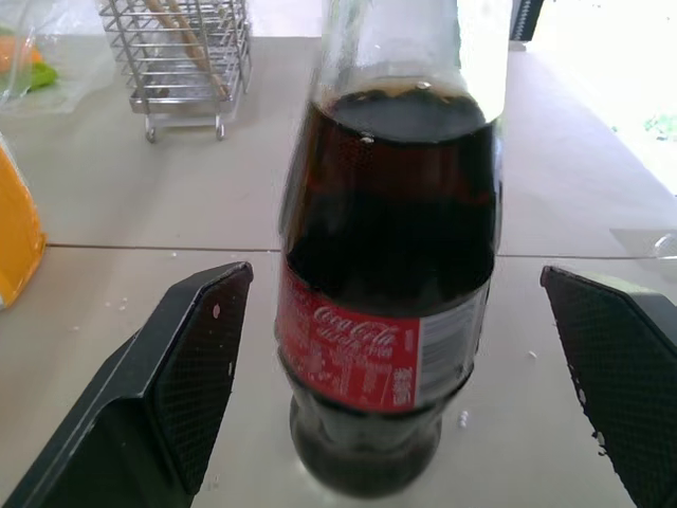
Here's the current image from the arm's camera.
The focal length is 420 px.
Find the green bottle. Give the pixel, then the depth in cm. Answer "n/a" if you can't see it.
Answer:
n/a
